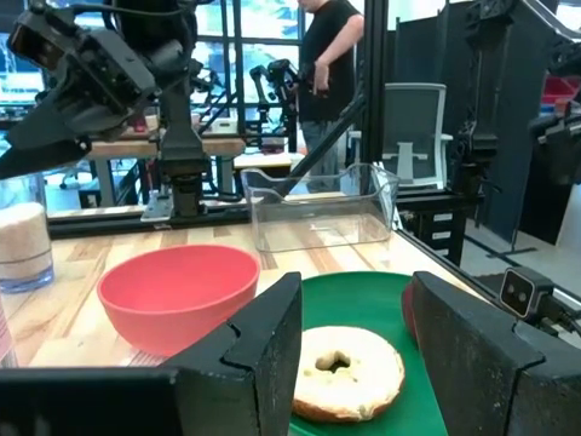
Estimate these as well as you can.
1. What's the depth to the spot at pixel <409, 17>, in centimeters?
305.6
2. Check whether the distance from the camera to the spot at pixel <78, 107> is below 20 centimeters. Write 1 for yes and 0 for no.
0
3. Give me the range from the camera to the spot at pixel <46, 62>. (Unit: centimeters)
35.8
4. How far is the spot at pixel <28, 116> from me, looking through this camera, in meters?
0.307
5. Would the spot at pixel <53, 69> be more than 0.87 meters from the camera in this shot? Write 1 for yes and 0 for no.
0
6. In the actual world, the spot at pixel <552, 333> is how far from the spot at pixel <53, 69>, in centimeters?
53.5
